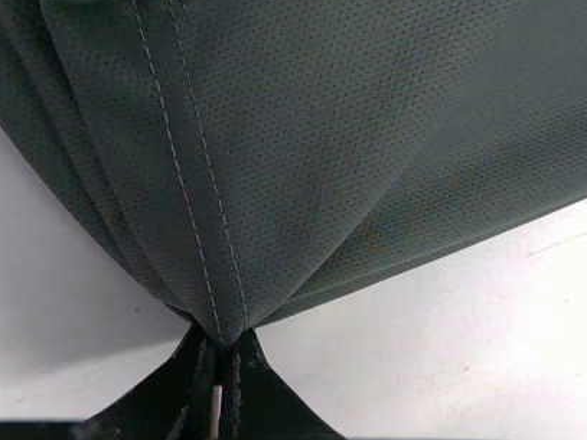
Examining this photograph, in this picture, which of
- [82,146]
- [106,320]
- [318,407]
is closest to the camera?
[82,146]

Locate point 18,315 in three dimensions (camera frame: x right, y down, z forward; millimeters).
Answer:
(-65, 22, 127)

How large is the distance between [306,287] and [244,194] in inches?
1.42

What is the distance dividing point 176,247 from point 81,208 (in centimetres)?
2.2

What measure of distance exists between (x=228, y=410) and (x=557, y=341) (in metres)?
0.168

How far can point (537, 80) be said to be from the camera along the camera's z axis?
15.3cm

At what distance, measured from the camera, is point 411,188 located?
0.152 meters

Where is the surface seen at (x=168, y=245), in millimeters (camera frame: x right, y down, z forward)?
(-28, 6, 122)

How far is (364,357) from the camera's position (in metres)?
0.179

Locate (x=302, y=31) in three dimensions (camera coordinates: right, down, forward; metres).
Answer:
(0.002, -0.038, 0.119)

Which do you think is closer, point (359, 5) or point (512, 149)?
point (359, 5)

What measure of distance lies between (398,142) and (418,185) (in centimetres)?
2.1

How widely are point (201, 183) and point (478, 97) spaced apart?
2.96 inches

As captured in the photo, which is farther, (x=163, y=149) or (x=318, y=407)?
(x=318, y=407)

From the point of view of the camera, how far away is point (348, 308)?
167mm

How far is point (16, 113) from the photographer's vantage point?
0.106 metres

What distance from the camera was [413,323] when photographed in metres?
0.181

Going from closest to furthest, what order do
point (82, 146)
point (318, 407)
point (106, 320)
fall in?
point (82, 146), point (106, 320), point (318, 407)

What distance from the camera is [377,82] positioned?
128 mm

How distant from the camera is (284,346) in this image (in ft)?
0.539

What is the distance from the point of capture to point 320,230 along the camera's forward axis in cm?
13.5
